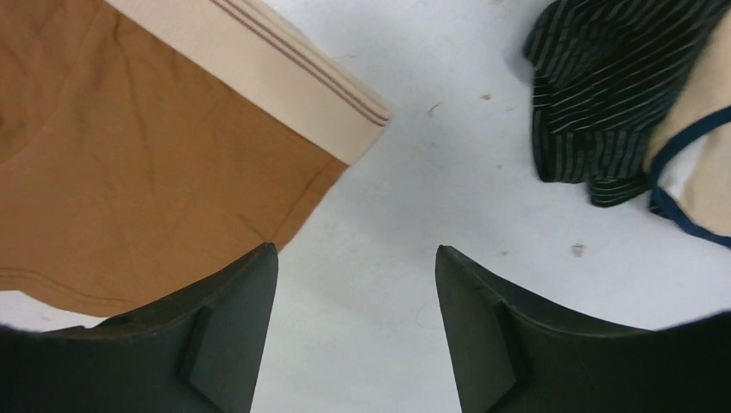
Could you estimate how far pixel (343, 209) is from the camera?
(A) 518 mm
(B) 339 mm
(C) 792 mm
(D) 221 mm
D
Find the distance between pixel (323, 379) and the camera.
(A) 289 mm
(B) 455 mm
A
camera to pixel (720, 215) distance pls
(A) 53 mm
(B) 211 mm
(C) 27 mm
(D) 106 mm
B
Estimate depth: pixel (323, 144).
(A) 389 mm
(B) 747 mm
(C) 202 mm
C
